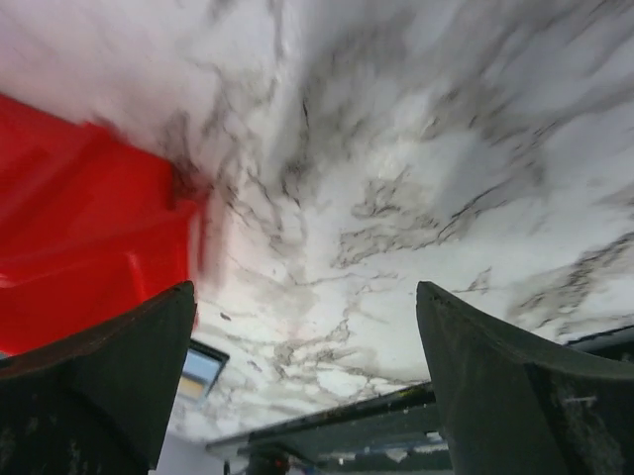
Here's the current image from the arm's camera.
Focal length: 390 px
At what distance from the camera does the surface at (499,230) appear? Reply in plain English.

It's 0.151m away.

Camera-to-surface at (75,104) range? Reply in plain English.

It's roughly 0.164m from the lens.

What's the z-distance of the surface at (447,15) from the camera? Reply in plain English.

I'd estimate 0.101m.

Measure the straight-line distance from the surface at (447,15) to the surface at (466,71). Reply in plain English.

Roughly 0.017m.

